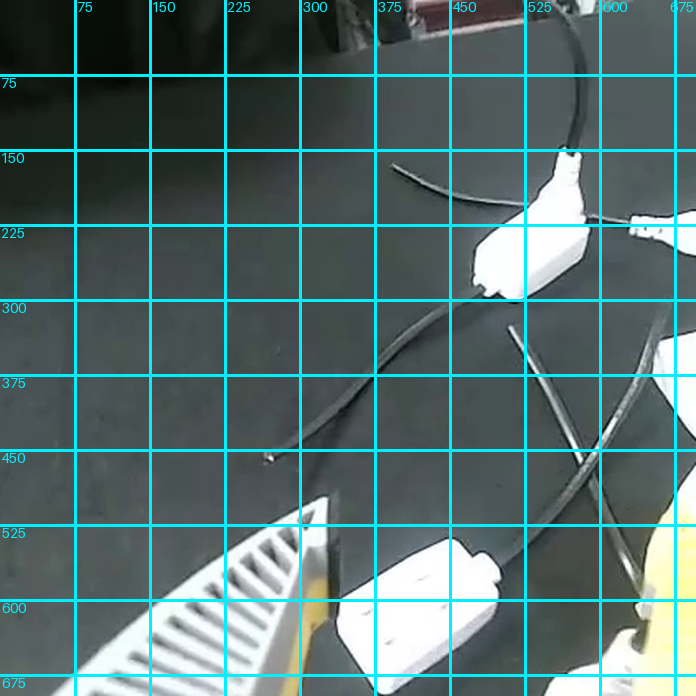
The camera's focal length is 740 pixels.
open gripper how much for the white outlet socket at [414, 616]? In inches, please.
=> 1.3 in
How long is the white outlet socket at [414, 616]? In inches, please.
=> 2.2 in
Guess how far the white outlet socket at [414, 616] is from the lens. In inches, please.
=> 9.1 in
